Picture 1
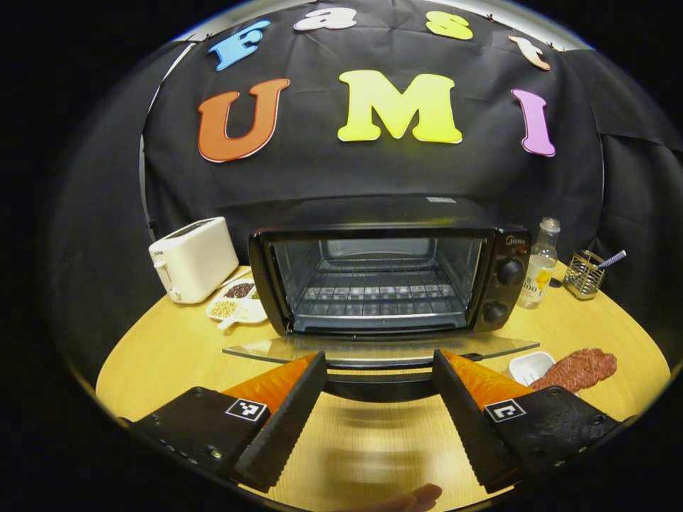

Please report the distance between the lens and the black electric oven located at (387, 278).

38.5 cm.

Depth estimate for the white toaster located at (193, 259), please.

39.5 cm.

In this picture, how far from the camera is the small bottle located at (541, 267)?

26.0 cm.

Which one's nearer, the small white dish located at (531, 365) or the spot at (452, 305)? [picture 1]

The small white dish located at (531, 365).

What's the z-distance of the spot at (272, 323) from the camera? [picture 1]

29.1 cm.

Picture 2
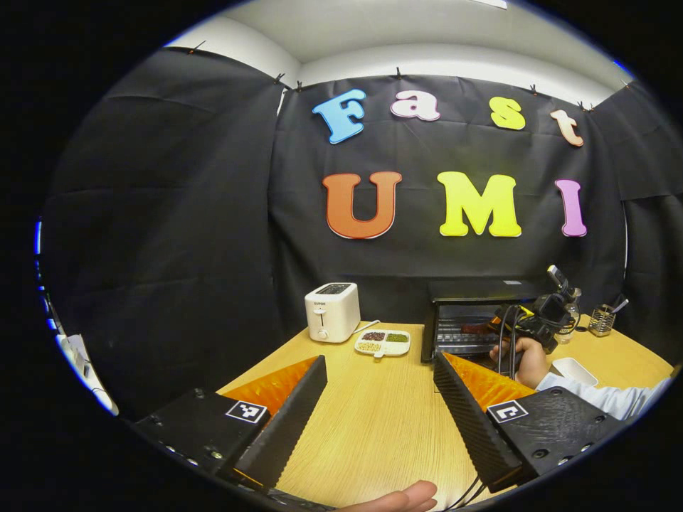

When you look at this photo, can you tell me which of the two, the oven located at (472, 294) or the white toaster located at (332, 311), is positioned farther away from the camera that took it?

The white toaster.

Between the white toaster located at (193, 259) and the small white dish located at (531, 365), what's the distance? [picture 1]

59.5 cm.

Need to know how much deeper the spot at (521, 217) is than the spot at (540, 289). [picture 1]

24.6 cm.

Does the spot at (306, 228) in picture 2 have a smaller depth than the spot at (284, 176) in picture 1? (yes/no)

No.

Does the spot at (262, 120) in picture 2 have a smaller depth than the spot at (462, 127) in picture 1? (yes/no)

No.

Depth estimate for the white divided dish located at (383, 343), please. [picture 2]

55.7 cm.

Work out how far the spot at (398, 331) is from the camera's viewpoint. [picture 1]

27.4 cm.

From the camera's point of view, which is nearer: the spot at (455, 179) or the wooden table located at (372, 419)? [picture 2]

The wooden table located at (372, 419).

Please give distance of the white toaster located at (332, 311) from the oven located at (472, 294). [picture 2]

35.1 cm.

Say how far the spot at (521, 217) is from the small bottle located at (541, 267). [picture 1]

36.6 cm.

